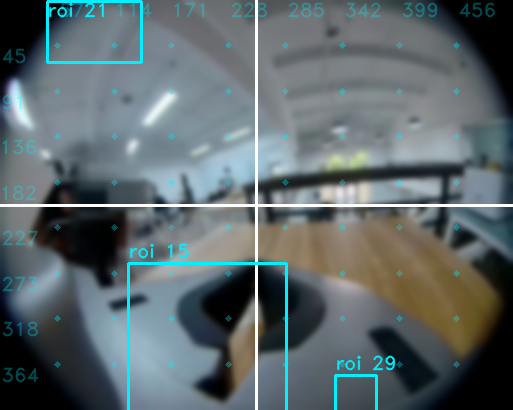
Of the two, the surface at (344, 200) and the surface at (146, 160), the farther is the surface at (344, 200).
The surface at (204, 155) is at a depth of 5.84 meters.
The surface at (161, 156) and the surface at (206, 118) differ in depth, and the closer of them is the surface at (206, 118).
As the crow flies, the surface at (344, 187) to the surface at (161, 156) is 9.55 meters.
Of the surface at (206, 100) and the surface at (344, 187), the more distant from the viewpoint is the surface at (344, 187).
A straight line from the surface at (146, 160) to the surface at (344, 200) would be 10.12 meters long.
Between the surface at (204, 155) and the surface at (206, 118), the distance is 2.21 meters.
